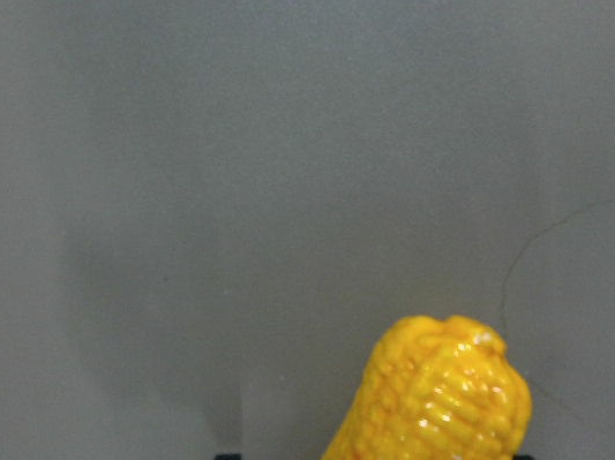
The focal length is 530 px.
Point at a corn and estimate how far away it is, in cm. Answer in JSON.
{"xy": [441, 396], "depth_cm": 12.7}
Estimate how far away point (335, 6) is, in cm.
16.5
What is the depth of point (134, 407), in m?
0.170
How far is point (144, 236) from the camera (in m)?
0.169
